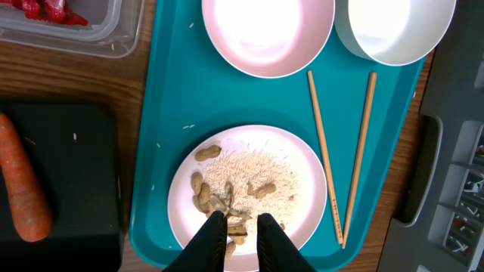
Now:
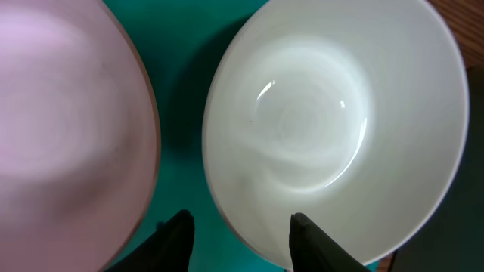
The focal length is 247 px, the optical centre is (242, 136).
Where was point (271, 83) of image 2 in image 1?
out of view
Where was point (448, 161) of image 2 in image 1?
[449, 11]
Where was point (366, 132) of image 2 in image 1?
[406, 13]
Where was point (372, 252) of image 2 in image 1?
[414, 58]
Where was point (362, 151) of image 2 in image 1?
[405, 24]
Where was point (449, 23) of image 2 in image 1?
out of view
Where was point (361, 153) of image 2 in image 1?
[404, 24]
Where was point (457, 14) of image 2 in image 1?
out of view
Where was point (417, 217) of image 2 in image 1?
[435, 40]
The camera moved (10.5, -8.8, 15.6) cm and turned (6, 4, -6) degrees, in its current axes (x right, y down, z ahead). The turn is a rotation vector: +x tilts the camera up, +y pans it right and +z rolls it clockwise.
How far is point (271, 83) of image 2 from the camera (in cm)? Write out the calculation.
Same point in image 1: out of view, so can't triangulate
Depth: about 13.2 cm
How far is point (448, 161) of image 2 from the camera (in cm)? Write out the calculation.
Same point in image 1: (449, 11)
Lens distortion: small
Without the rotation = (449, 11) rotated by (-6, -4, 6) degrees = (423, 67)
Shift in y = 67 - 161 = -94 px
Pixels from centre = 67 - 136 = -69 px
Depth = (focal length * move down - pixels from centre * move ahead) / shift = (247 * (-8.8) - (-69) * 15.6) / (-94) = (-2173.6 - (-1076.4)) / (-94) = -1097.2 / (-94) = 11.7 cm
